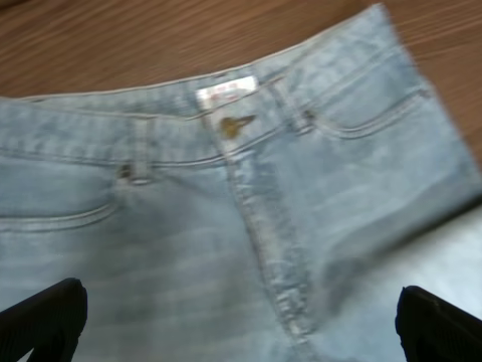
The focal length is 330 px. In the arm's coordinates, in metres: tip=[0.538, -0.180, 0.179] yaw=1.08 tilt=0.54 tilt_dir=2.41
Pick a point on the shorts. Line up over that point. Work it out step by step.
Shorts: pixel (221, 209)
Spot straight below the gripper: (212, 236)
Offset right in the image ≈ 0.008 m
Offset up in the image ≈ 0.023 m
Image right, in the arm's axes = (cos(yaw), sin(yaw)) = (cos(1.08), sin(1.08)) = (0.471, 0.882)
Image up, in the arm's axes = (-sin(yaw), cos(yaw)) = (-0.882, 0.471)
Move = offset right × image right + offset up × image up = 0.008 × (0.471, 0.882) + 0.023 × (-0.882, 0.471) = (-0.017, 0.018) m
Target = tip + move = (0.538, -0.180) + (-0.017, 0.018) = (0.521, -0.162) m
Length of the move = √((-0.017)² + 0.018²) = 0.025 m
Lined up already (within 0.02 m)? 0.025 ≥ 0.02, so no
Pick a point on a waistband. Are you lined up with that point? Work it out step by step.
Waistband: pixel (121, 126)
Spot straight below the gripper: (212, 236)
Offset right in the image ≈ -0.078 m
Offset up in the image ≈ 0.092 m
Image right, in the arm's axes = (cos(yaw), sin(yaw)) = (cos(1.08), sin(1.08)) = (0.471, 0.882)
Image up, in the arm's axes = (-sin(yaw), cos(yaw)) = (-0.882, 0.471)
Move = offset right × image right + offset up × image up = -0.078 × (0.471, 0.882) + 0.092 × (-0.882, 0.471) = (-0.118, -0.025) m
Target = tip + move = (0.538, -0.180) + (-0.118, -0.025) = (0.420, -0.205) m
Length of the move = √((-0.118)² + (-0.025)²) = 0.121 m
Lined up (within 0.02 m)? 0.121 ≥ 0.02, so no
